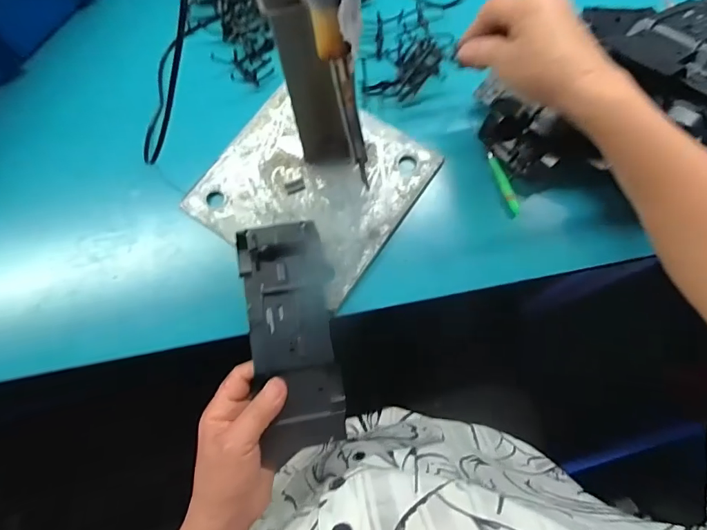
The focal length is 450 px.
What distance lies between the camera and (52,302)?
1.410 ft

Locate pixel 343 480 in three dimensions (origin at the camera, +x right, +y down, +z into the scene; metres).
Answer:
(-0.007, 0.146, 0.304)

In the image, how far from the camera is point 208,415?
375mm

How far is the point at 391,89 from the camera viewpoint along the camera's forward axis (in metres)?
0.484

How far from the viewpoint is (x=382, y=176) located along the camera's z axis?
0.457 metres

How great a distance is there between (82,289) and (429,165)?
0.363 meters

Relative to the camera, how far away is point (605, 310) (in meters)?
0.616

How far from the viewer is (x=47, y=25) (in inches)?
20.79

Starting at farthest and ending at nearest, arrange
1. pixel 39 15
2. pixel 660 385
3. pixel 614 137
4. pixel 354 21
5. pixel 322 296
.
pixel 660 385 → pixel 39 15 → pixel 322 296 → pixel 614 137 → pixel 354 21

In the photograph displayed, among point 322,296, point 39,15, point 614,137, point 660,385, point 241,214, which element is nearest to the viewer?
point 614,137

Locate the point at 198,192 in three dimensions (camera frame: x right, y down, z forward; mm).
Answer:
(-157, -74, 456)

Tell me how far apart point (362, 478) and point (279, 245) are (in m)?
0.204

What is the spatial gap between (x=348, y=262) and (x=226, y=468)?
0.202 metres

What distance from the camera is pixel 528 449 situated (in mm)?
441

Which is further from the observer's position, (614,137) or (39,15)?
(39,15)

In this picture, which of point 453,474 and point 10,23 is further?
point 10,23

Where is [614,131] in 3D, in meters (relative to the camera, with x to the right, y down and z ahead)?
(0.182, -0.093, 0.314)

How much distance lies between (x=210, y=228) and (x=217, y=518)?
260 millimetres

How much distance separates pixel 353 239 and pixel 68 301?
11.05 inches

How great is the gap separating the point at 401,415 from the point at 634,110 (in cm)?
39.9

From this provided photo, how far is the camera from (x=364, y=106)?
1.584 feet

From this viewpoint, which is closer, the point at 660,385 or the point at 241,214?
the point at 241,214

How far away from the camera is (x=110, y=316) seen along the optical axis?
43.1cm
